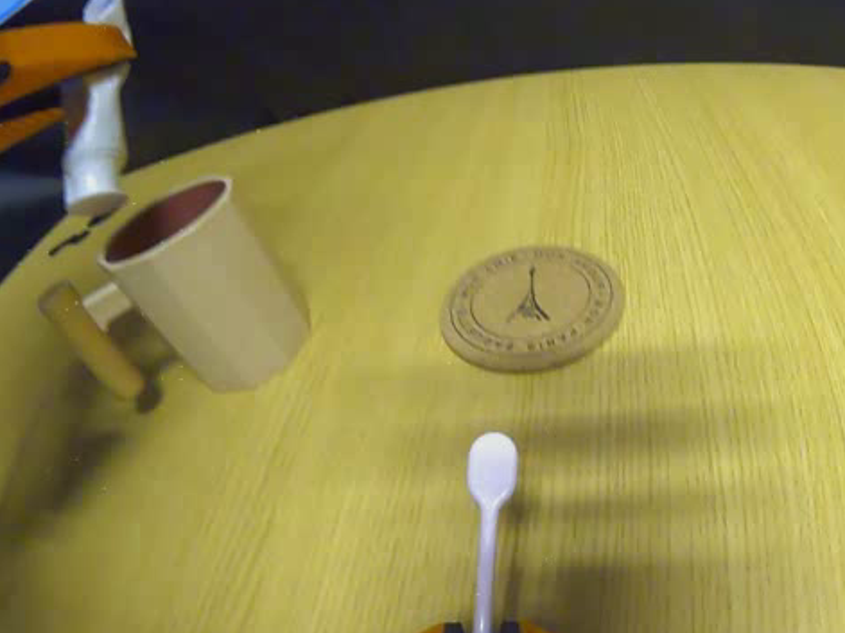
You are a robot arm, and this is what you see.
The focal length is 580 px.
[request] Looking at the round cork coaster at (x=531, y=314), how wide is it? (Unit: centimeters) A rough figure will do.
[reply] 9
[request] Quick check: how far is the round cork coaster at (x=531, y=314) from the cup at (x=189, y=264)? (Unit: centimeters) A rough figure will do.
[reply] 16
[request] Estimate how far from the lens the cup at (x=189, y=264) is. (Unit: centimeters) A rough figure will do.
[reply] 23
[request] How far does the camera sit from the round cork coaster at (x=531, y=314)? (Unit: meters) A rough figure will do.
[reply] 0.26
